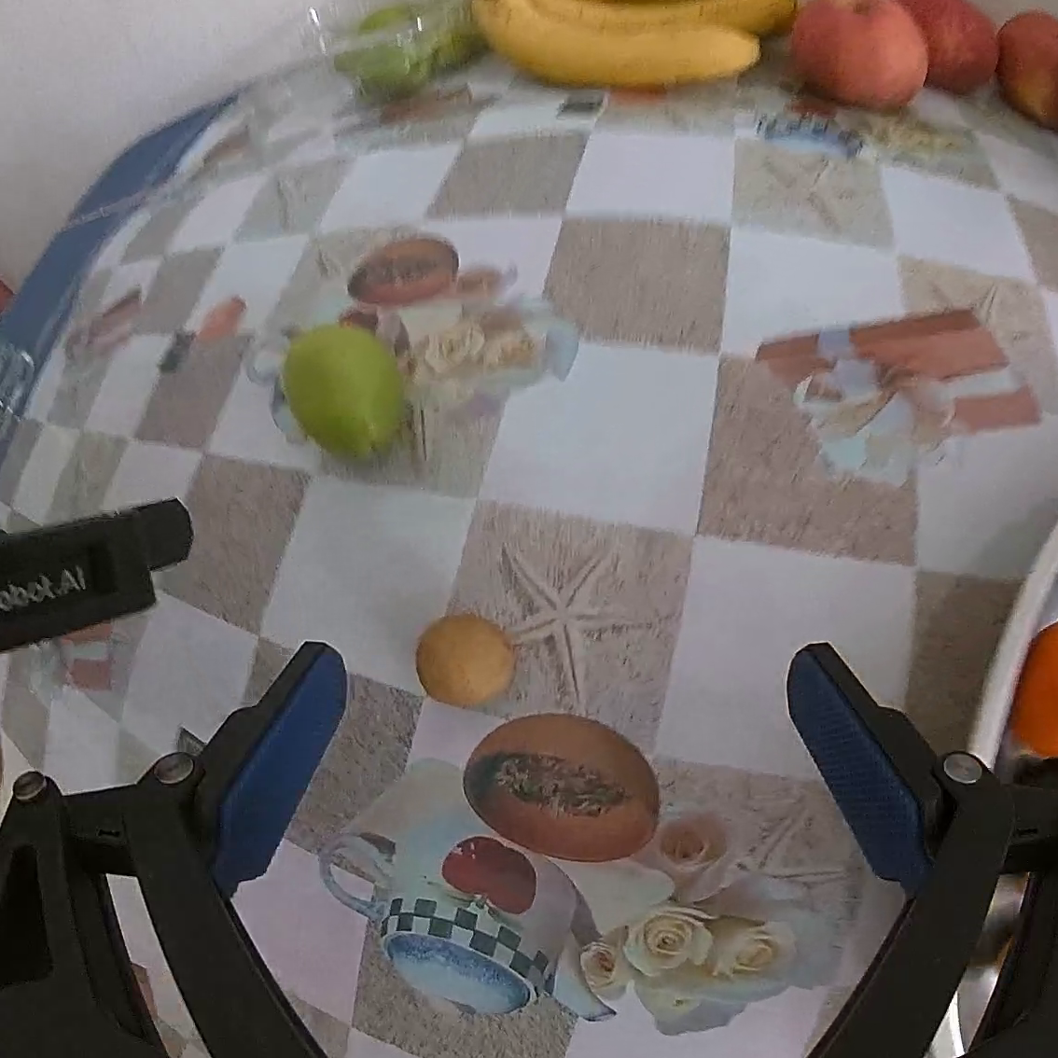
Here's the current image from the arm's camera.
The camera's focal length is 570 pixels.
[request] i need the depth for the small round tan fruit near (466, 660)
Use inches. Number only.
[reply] 5.3
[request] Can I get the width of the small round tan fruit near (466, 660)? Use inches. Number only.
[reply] 1.0
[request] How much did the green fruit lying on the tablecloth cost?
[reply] I can't tell its cost from the photo.
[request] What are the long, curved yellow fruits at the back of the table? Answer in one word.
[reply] Bananas
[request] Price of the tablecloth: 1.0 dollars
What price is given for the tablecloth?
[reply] 1.0 dollars
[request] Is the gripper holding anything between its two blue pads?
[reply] No, nothing.
